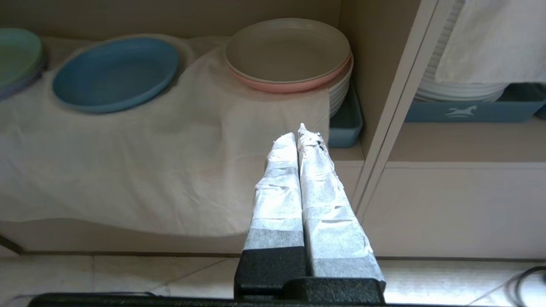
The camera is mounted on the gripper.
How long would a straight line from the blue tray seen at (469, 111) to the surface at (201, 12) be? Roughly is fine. The 3D distance between the blue tray seen at (469, 111) and the surface at (201, 12) comes to 547 mm.
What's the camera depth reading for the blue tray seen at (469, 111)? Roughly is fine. In this image, the depth of the blue tray seen at (469, 111) is roughly 443 mm.
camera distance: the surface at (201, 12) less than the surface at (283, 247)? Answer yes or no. no
